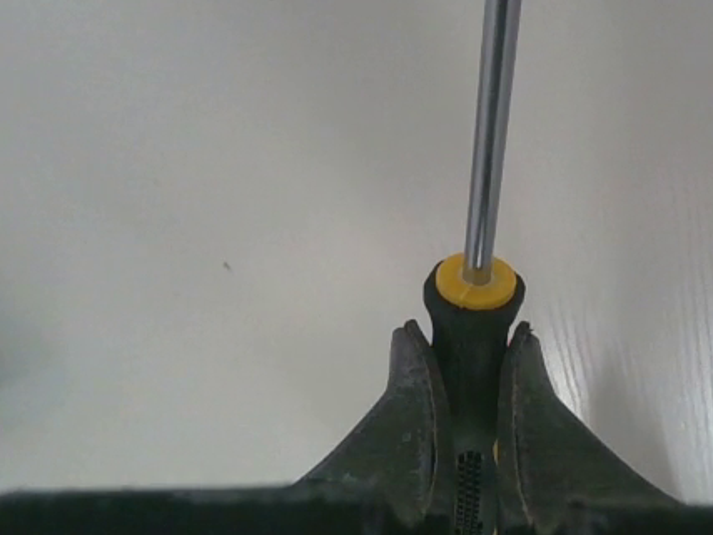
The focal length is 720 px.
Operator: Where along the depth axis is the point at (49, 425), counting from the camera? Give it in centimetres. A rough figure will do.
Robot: 43 centimetres.
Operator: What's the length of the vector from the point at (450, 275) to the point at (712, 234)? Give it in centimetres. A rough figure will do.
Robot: 19 centimetres.
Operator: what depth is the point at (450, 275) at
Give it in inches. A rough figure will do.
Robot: 5 inches.
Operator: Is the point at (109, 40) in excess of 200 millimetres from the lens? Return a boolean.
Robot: True
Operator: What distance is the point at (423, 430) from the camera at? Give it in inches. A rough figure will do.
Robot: 4 inches.
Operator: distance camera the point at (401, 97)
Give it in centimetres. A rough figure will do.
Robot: 27 centimetres.
